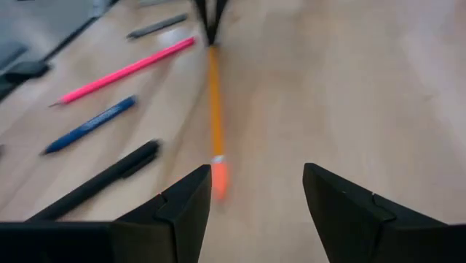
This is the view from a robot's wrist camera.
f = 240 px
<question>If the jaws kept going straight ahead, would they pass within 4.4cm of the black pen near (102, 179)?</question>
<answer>No</answer>
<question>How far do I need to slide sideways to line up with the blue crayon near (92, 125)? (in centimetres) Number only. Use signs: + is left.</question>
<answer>13.6</answer>
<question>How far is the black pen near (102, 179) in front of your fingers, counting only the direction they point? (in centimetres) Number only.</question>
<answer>4.7</answer>
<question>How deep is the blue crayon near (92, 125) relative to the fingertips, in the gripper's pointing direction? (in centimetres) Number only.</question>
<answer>9.9</answer>
